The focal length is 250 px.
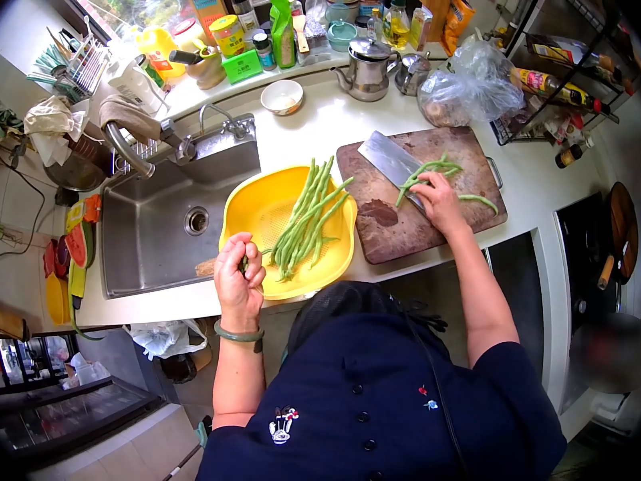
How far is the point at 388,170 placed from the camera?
1.731 feet

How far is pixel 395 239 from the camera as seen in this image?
0.511 metres

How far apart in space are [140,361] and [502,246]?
89.44 inches

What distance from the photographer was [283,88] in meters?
0.568

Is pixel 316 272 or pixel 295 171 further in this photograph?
pixel 295 171

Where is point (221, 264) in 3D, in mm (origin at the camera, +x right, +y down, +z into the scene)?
(-132, 33, 313)

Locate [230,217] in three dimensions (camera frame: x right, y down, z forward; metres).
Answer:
(-0.195, -0.050, 0.509)

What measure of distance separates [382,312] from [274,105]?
1.865 feet

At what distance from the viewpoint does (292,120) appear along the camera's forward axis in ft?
2.025

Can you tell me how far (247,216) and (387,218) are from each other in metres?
0.316

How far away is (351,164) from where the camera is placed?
54.1 cm

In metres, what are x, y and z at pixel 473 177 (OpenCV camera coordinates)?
(0.386, -0.155, 0.519)

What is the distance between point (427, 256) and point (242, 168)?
28.35 inches

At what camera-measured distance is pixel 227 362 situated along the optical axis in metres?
0.310

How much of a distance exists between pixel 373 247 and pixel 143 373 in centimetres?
188.4

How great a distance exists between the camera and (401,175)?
52.2 cm

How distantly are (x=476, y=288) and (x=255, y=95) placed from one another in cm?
71.9

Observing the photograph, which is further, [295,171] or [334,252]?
[295,171]

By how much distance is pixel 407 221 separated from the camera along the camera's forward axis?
1.694 ft

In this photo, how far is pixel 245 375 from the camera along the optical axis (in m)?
0.307
